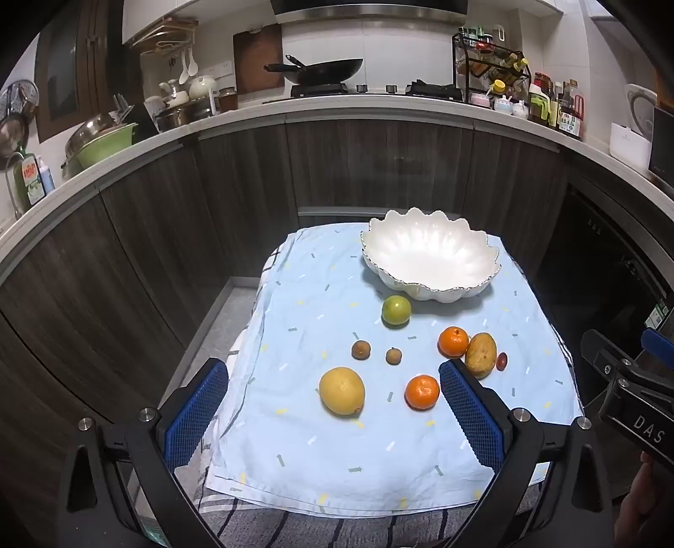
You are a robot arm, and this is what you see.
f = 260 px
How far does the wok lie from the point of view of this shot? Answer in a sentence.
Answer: The wok appears at a camera distance of 713mm.
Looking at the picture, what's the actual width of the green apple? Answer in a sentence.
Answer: The real-world width of the green apple is close to 47mm.
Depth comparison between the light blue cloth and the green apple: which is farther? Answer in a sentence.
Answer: Out of the light blue cloth and the green apple, the one further from the camera is the green apple.
